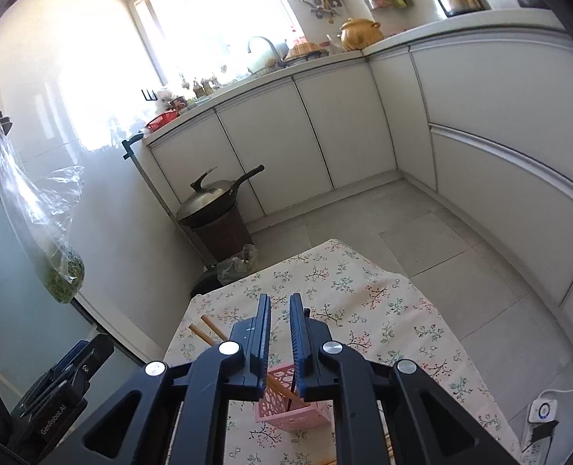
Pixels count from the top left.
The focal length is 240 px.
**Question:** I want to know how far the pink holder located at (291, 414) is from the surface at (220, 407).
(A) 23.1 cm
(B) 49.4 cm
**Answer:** (A) 23.1 cm

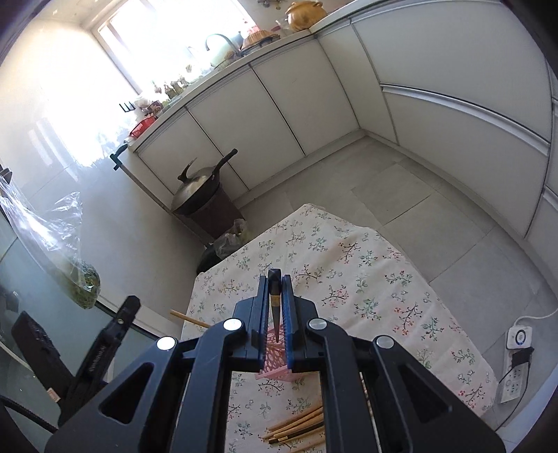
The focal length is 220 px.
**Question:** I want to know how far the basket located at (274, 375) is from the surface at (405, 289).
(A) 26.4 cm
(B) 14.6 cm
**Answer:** (A) 26.4 cm

